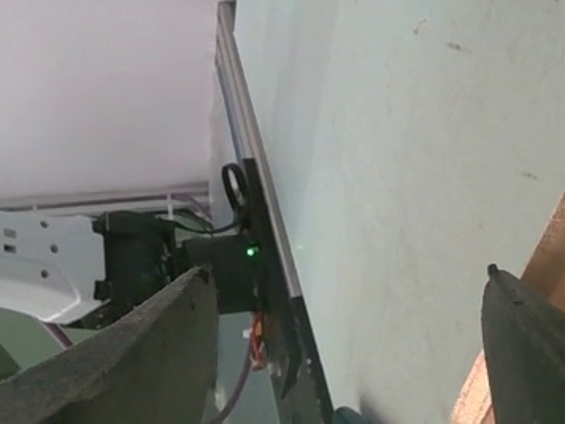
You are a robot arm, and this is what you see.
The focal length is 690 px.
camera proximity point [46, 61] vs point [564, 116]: point [564, 116]
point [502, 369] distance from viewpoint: 12.5 centimetres
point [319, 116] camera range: 39.5 centimetres
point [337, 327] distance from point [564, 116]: 24.6 centimetres
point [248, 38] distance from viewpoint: 58.9 centimetres
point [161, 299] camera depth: 12.3 centimetres
